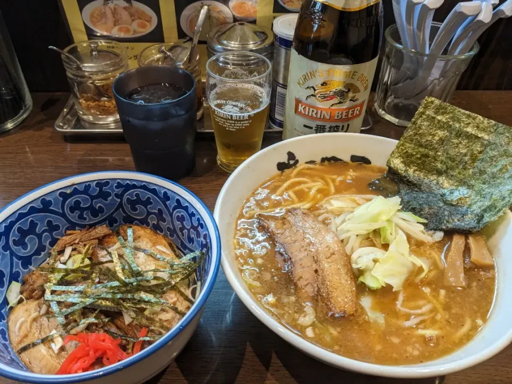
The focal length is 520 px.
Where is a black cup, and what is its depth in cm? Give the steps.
Position in the image: (159, 122)
Edges: (145, 66), (172, 178)
Apparent size = √((172 - 145)² + (178 - 66)²) = 115 px
Actual size ≈ 9.6 cm
Distance from the camera = focal length · actual size / apparent size = 520 · 9.6 / 115 = 43.4 cm
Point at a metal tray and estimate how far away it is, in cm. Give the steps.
Position in the image: (93, 129)
Edges: (55, 122), (280, 130)
Apparent size = √((280 - 55)² + (130 - 122)²) = 225 px
Actual size ≈ 22.1 cm
Distance from the camera = focal length · actual size / apparent size = 520 · 22.1 / 225 = 51.1 cm
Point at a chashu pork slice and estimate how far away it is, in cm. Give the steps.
Position in the image: (314, 258)
Edges: (281, 215), (354, 311)
Apparent size = √((354 - 281)² + (311 - 215)²) = 121 px
Actual size ≈ 8.5 cm
Distance from the camera = focal length · actual size / apparent size = 520 · 8.5 / 121 = 36.5 cm
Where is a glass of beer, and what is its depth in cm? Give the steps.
Position in the image: (238, 104)
Edges: (232, 171), (240, 50)
Apparent size = √((240 - 232)² + (171 - 50)²) = 121 px
Actual size ≈ 10.7 cm
Distance from the camera = focal length · actual size / apparent size = 520 · 10.7 / 121 = 46.0 cm
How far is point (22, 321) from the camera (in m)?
0.328
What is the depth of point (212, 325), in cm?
36.5
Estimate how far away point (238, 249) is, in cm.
38.7
